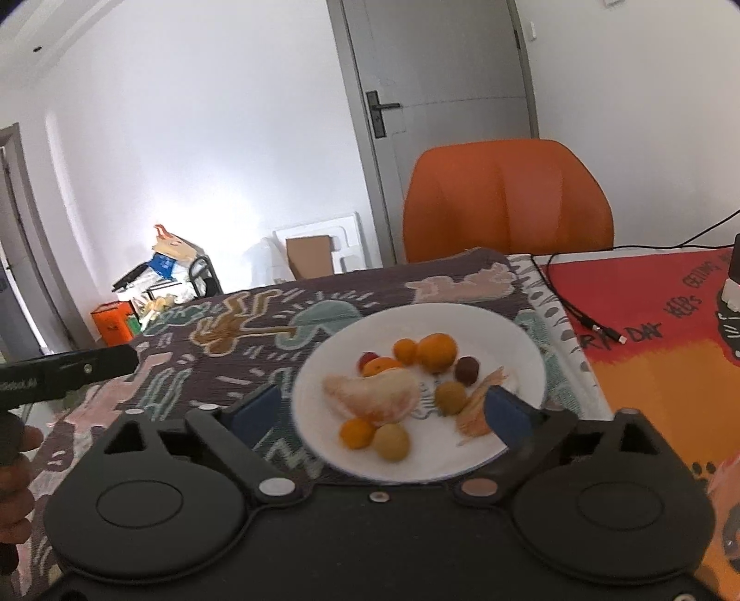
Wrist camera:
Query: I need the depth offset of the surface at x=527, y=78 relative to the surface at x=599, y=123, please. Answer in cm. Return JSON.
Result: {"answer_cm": 42}
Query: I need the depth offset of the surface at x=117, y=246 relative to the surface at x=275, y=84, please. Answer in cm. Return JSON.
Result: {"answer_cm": 49}
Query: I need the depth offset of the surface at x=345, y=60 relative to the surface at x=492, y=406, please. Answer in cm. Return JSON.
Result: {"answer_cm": 120}
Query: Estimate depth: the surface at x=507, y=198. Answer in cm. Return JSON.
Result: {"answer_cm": 72}
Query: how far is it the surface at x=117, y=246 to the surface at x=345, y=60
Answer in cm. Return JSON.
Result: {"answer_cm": 193}
